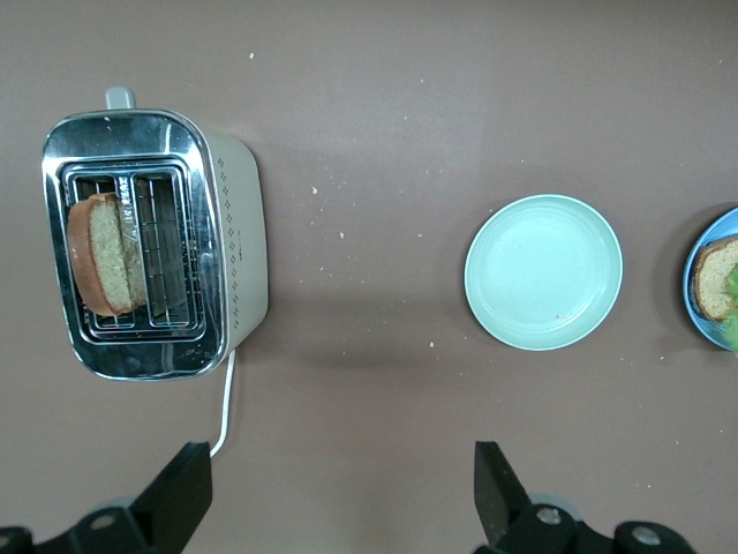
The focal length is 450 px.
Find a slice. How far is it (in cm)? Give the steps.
Location: (104, 256)
Endpoints: (91, 195), (116, 314)
Size in the image = sqrt((116 - 91)^2 + (314 - 195)^2) = 122 px
Actual size ≈ 10.3 cm
Depth = focal length * actual size / size in the image = 450 * 10.3 / 122 = 38.0 cm
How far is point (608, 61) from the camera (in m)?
0.538
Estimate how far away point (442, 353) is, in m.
0.604
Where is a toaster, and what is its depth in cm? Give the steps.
Location: (182, 179)
Endpoints: (140, 108), (179, 378)
Size in the image = sqrt((179 - 140)^2 + (378 - 108)^2) = 273 px
Actual size ≈ 24.4 cm
Depth = focal length * actual size / size in the image = 450 * 24.4 / 273 = 40.2 cm
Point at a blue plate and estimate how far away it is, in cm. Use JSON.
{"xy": [708, 329], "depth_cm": 57.4}
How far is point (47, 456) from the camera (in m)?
0.641
